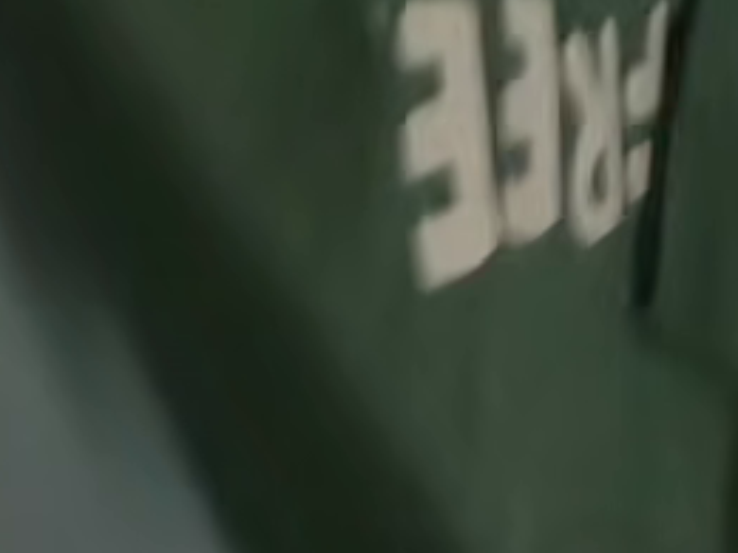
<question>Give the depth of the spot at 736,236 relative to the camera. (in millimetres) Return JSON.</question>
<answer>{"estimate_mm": 503}</answer>
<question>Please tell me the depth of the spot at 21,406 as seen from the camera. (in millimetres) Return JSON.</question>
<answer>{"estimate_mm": 233}</answer>
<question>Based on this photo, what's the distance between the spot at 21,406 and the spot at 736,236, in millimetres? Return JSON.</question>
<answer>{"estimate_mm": 312}</answer>
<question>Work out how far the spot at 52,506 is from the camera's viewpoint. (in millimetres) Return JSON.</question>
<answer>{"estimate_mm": 239}</answer>
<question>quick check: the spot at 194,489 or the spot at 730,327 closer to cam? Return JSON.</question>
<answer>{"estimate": "spot at 194,489"}</answer>
